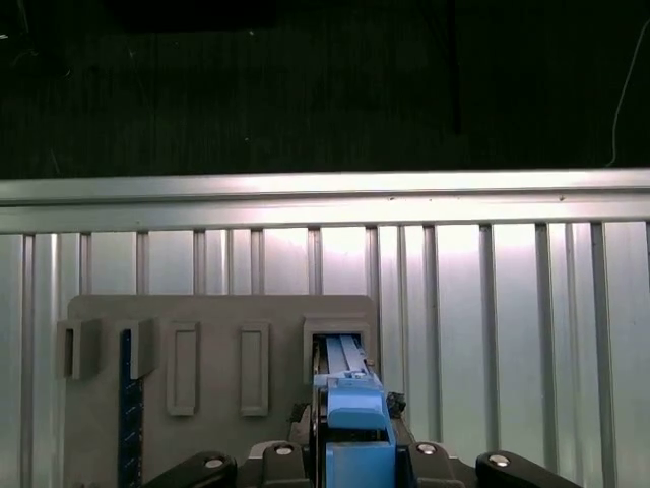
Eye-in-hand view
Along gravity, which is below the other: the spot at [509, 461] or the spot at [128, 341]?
the spot at [128, 341]
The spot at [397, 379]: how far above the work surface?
approximately 0 mm
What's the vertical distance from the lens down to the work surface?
approximately 277 mm
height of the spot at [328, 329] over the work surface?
approximately 42 mm
